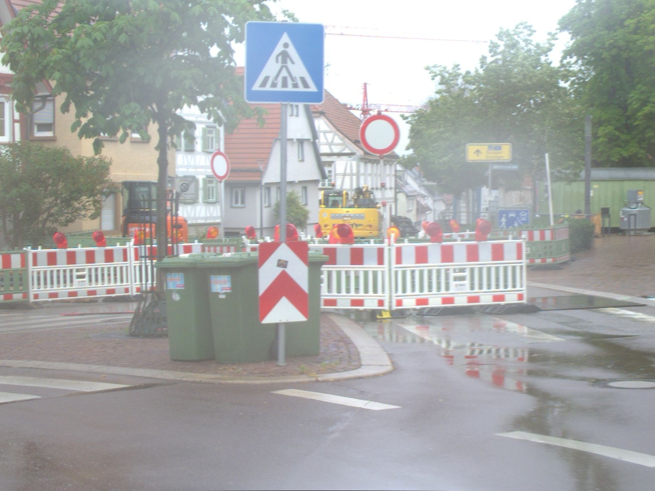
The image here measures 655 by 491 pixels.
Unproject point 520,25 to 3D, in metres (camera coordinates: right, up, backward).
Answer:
(5.50, 6.24, -40.00)

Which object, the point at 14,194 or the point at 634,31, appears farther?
the point at 634,31

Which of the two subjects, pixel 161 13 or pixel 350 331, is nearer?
pixel 350 331

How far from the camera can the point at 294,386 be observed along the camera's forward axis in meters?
20.2

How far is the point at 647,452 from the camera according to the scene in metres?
8.02

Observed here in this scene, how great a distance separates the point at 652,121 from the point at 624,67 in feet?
8.69

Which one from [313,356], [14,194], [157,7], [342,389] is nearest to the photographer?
[342,389]

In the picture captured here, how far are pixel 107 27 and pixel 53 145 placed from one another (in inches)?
627

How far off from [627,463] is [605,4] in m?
53.8

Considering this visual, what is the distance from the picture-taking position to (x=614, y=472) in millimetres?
7902

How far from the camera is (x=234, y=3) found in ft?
54.3

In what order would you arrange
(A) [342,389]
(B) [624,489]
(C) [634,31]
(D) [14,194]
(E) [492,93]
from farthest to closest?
(C) [634,31], (E) [492,93], (D) [14,194], (A) [342,389], (B) [624,489]

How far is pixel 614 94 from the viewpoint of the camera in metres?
60.6

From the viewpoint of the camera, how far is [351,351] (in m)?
13.0

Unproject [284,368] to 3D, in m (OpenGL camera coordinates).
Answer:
(-0.61, -1.74, -20.05)

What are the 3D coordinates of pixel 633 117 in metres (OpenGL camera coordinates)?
(13.01, 5.42, -59.75)

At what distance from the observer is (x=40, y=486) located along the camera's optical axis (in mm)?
7795

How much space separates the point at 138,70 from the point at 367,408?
7.24 metres

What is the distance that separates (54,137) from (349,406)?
106ft

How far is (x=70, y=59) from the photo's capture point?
16.4m

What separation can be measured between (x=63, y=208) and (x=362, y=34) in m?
23.4

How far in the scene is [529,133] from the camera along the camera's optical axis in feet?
136

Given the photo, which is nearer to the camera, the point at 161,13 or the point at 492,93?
the point at 161,13
